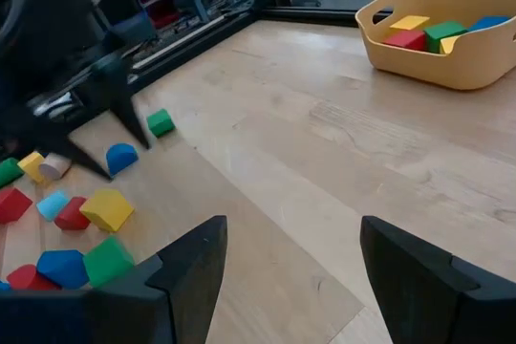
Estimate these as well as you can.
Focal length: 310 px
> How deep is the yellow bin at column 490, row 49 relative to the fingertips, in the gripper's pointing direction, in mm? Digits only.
165
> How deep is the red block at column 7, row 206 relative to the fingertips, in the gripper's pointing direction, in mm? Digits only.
240
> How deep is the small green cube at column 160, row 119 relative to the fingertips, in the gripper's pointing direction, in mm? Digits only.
312
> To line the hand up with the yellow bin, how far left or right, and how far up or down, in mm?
166 right / 62 up
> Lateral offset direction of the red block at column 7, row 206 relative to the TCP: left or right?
left
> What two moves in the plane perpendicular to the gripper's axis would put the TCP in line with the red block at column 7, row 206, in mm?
324 left / 114 down
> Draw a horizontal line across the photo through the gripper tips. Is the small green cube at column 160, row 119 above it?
yes
